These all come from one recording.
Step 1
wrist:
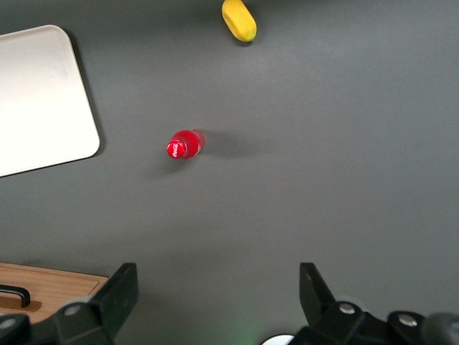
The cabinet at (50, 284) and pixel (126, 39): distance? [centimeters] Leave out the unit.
54.7
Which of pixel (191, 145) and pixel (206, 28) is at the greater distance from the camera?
pixel (206, 28)
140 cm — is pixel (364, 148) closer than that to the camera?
Yep.
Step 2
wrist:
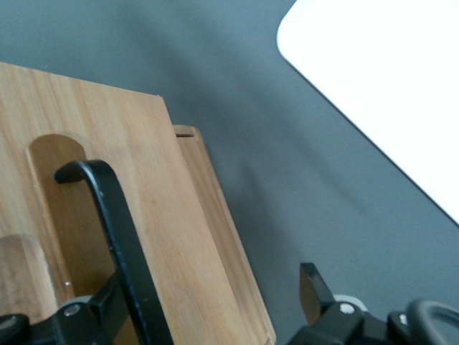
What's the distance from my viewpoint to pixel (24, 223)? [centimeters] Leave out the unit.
13.5
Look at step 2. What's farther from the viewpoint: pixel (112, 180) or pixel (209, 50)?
pixel (209, 50)
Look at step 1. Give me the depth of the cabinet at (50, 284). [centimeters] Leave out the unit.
59.6
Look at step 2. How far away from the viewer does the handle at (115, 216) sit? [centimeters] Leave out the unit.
12.2
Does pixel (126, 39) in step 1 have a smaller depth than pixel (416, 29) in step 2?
Nope.
